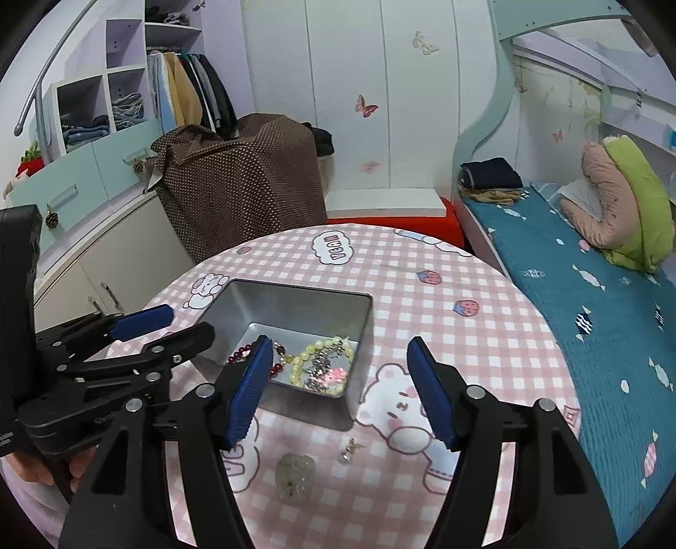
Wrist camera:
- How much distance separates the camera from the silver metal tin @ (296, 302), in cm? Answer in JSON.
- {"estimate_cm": 24.0}
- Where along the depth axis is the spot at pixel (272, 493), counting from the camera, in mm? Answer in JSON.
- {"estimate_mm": 140}
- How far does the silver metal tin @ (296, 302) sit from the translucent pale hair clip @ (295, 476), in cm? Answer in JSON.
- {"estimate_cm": 15.4}
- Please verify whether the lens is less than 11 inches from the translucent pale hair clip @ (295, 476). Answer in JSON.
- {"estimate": true}
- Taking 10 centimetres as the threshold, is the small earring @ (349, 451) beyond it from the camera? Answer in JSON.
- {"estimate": true}
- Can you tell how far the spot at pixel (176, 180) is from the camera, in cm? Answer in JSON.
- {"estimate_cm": 77.3}
